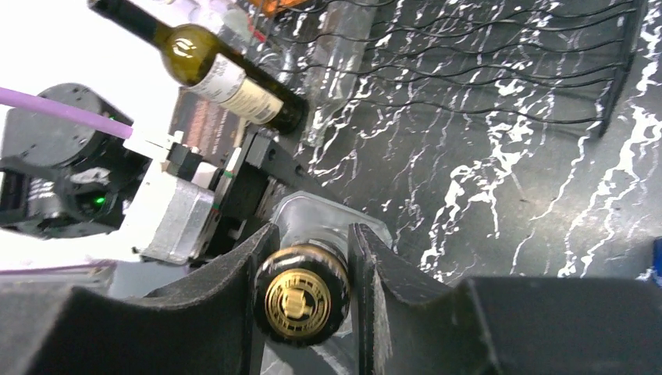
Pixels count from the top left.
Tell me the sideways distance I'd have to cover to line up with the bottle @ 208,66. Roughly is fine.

13 cm left.

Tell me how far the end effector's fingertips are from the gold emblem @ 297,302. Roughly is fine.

The gap is 5 cm.

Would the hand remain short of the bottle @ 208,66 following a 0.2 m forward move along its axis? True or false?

true

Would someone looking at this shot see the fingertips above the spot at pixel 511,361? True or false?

True.

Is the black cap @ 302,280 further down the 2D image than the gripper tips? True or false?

True.

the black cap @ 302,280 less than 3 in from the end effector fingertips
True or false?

true

